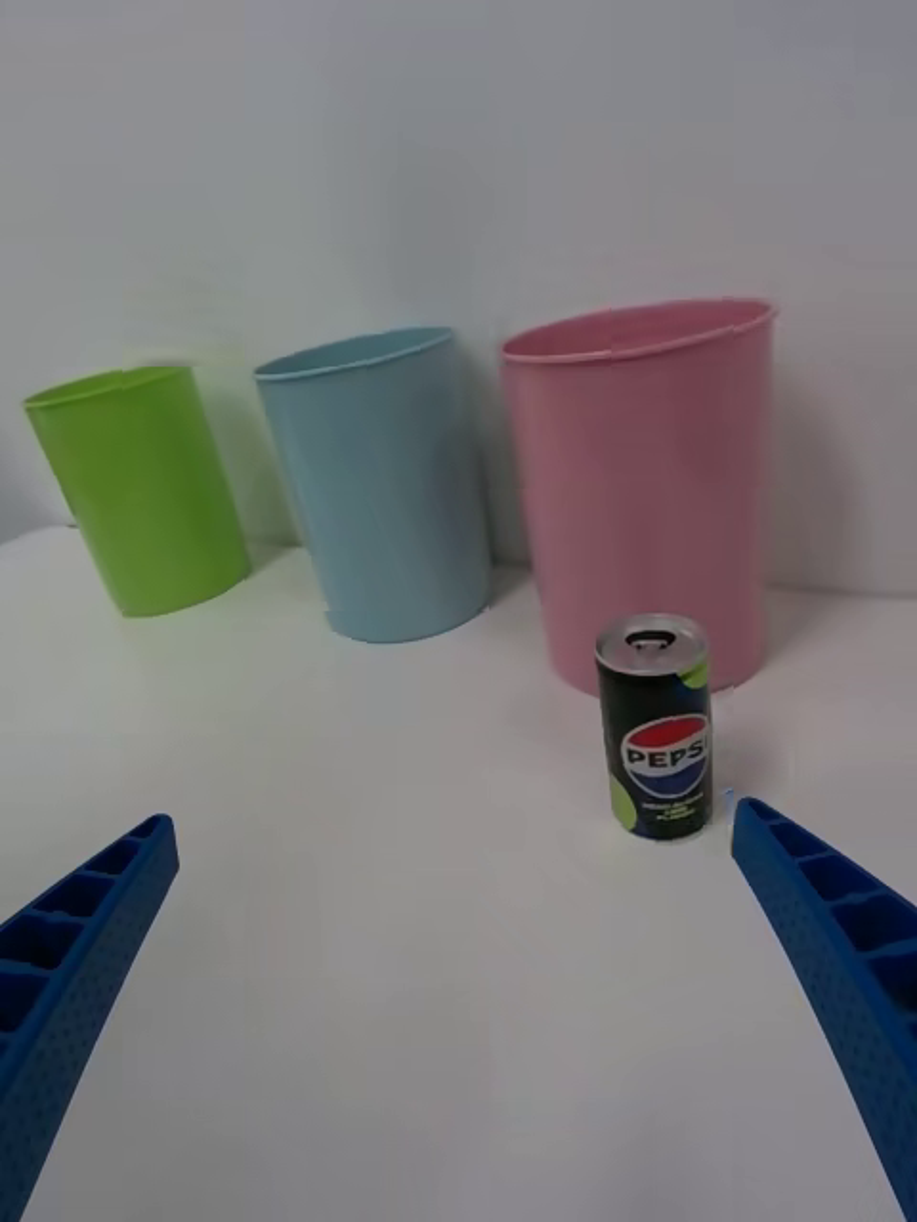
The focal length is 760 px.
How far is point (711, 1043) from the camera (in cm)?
28.2
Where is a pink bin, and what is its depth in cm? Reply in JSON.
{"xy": [644, 478], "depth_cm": 41.2}
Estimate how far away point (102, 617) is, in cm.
78.0
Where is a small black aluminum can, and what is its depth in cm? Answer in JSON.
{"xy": [656, 755], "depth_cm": 35.1}
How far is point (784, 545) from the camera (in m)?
0.566
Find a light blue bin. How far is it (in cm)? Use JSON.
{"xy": [383, 482], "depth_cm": 55.3}
